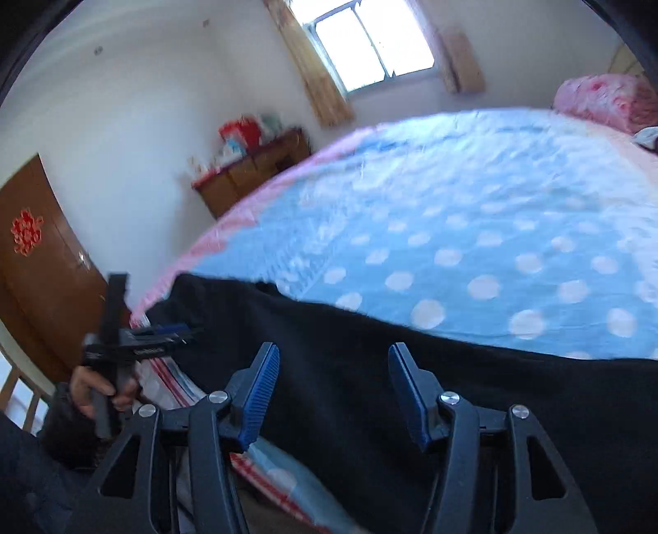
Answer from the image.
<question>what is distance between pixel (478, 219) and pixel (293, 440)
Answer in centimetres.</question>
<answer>27.9 cm</answer>
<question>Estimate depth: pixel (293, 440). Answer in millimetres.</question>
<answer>140 mm</answer>
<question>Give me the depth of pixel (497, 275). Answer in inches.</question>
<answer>7.0 in</answer>
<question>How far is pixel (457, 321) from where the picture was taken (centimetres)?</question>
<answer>16.8 cm</answer>
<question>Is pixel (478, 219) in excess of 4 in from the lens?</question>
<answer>Yes</answer>
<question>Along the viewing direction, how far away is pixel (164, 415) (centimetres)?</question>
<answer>6.4 cm</answer>
